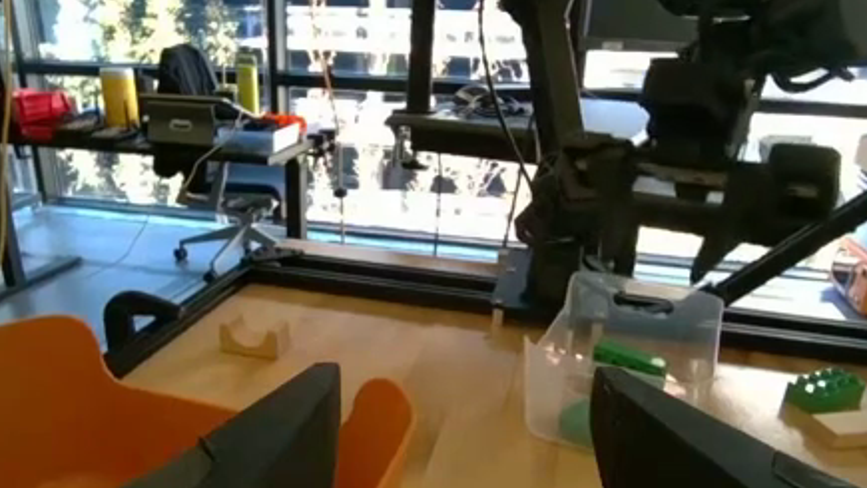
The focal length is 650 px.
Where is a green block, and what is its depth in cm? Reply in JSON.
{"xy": [826, 391], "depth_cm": 57.5}
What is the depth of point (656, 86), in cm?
52.9
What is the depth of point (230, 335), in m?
0.634
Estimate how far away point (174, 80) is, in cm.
273.2
